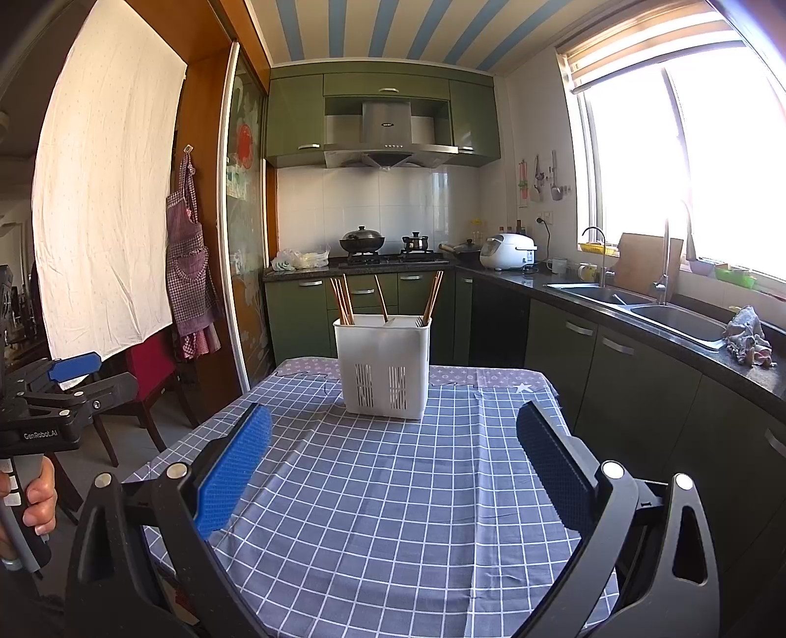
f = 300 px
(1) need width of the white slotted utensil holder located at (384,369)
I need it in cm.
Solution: 13.7 cm.
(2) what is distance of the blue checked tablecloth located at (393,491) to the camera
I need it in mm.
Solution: 322 mm.
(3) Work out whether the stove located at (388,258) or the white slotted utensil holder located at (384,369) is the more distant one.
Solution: The stove.
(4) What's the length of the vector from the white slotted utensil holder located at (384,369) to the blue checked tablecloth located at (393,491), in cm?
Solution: 18.4 cm.
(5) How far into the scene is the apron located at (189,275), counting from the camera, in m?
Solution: 1.165 m.
